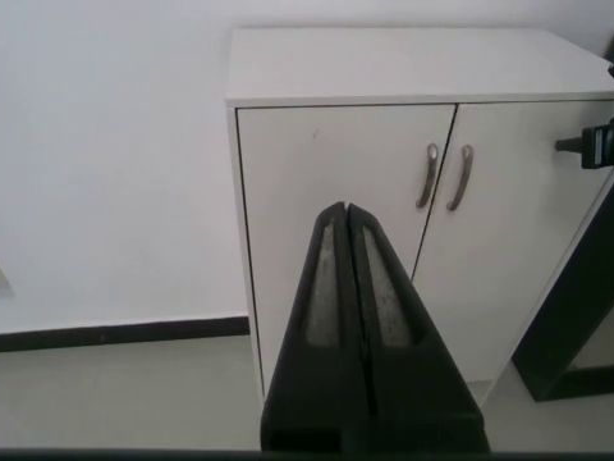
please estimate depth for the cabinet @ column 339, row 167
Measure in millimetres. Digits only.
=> 461
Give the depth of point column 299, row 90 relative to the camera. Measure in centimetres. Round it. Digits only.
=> 42
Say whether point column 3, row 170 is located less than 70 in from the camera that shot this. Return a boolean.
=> true
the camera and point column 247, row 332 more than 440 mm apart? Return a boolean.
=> true
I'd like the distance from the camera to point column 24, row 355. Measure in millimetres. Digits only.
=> 988
